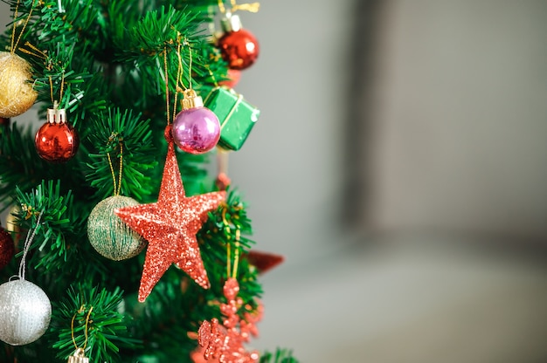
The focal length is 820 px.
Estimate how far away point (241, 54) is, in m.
0.606
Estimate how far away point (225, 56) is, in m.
0.611
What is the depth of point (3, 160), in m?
0.572
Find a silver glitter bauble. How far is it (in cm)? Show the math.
Position in the image: (114, 230)
Endpoints: (102, 201), (123, 259)
Span in the image = √((123 - 102)² + (259 - 201)²) = 62 px
Actual span ≈ 3.9 cm
Distance = focal length × actual span / span in the image = 820 × 3.9 / 62 = 51.6 cm
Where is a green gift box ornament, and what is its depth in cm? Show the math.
Position in the image: (231, 116)
Endpoints: (220, 86), (242, 145)
Span in the image = √((242 - 220)² + (145 - 86)²) = 63 px
Actual span ≈ 4.3 cm
Distance = focal length × actual span / span in the image = 820 × 4.3 / 63 = 56.0 cm
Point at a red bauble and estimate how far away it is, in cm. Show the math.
Position in the image: (238, 44)
Endpoints: (230, 17), (245, 68)
Span in the image = √((245 - 230)² + (68 - 17)²) = 53 px
Actual span ≈ 4.0 cm
Distance = focal length × actual span / span in the image = 820 × 4.0 / 53 = 61.9 cm
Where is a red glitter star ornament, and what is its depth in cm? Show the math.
Position in the image: (170, 226)
Endpoints: (142, 301), (169, 126)
Span in the image = √((169 - 142)² + (301 - 126)²) = 177 px
Actual span ≈ 11.3 cm
Distance = focal length × actual span / span in the image = 820 × 11.3 / 177 = 52.4 cm
